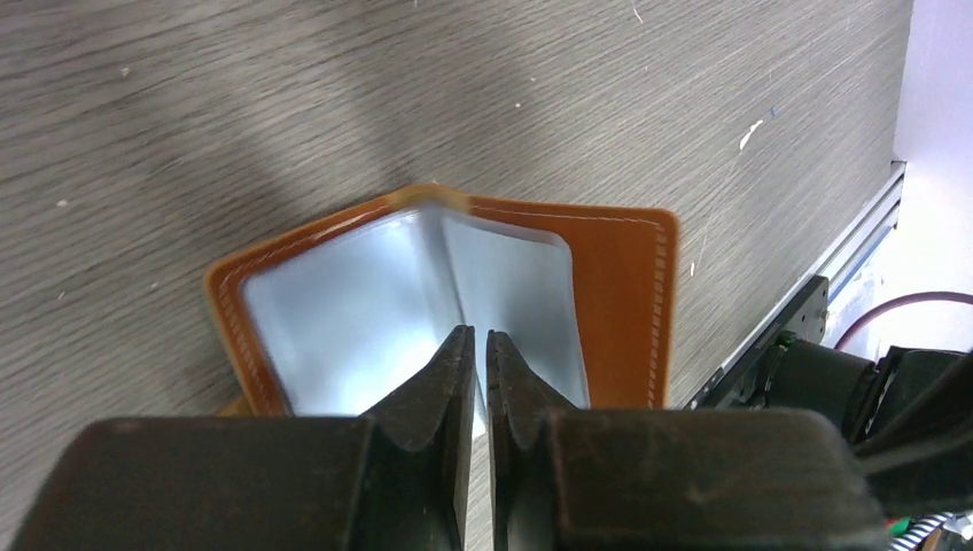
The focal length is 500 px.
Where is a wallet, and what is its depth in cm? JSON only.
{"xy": [339, 301], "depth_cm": 15.4}
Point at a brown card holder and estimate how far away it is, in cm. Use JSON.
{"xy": [623, 240], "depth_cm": 11.7}
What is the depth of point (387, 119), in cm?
15.2
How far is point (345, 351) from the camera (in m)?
0.159
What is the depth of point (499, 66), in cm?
17.3
